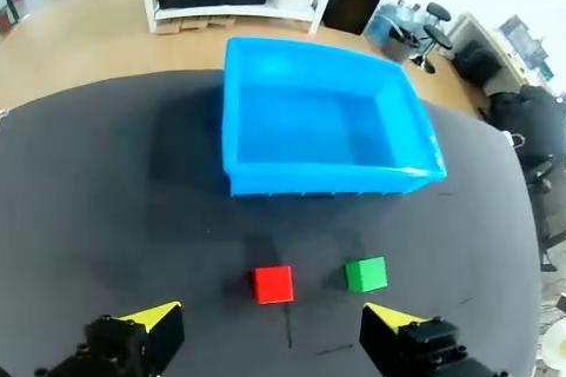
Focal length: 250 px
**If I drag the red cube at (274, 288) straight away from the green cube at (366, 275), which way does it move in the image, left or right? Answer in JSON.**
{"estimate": "left"}

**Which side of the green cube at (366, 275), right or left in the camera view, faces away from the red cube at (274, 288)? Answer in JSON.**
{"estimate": "right"}

